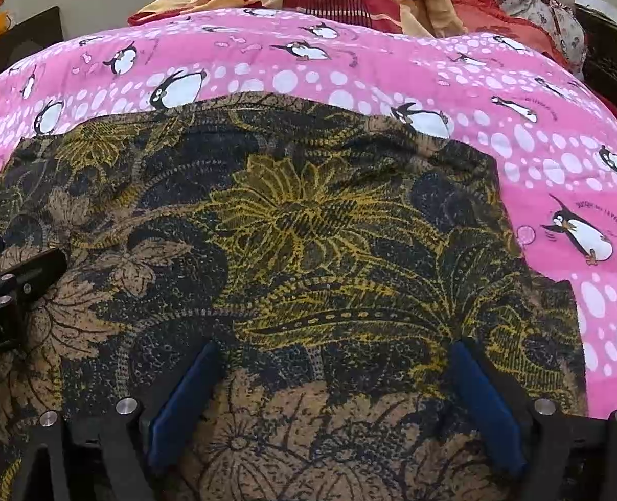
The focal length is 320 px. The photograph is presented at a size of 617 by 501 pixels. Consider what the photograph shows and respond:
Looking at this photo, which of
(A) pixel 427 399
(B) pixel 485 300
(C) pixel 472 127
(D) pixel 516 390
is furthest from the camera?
(C) pixel 472 127

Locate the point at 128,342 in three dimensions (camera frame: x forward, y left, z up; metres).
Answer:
(0.105, 0.071, -0.035)

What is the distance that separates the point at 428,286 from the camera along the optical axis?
11.9 centimetres

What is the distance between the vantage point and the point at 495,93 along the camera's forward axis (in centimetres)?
23.4

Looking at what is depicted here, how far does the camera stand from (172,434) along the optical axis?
0.072 metres

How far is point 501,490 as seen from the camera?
0.215ft

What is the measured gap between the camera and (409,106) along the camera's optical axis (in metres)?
0.206

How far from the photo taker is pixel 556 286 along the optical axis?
0.120 metres

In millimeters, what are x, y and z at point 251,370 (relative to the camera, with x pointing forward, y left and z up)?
(104, 21, -42)

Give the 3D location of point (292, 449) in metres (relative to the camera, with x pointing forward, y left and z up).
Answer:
(0.085, 0.006, -0.062)

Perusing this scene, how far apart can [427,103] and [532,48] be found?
64.7 cm

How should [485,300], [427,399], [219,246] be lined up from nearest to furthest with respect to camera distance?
1. [427,399]
2. [485,300]
3. [219,246]

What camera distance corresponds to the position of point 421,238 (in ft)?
0.441

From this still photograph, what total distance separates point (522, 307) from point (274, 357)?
10.4 centimetres

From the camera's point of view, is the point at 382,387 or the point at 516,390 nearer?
the point at 516,390

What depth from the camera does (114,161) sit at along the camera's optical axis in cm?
16.6

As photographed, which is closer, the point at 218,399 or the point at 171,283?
the point at 218,399

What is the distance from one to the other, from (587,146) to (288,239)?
0.255 meters

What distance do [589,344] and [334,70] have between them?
24.0 centimetres

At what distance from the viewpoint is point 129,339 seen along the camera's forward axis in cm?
10.6

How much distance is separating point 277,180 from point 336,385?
0.336 feet

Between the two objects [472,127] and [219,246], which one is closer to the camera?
[219,246]

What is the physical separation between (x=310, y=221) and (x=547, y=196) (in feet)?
0.547
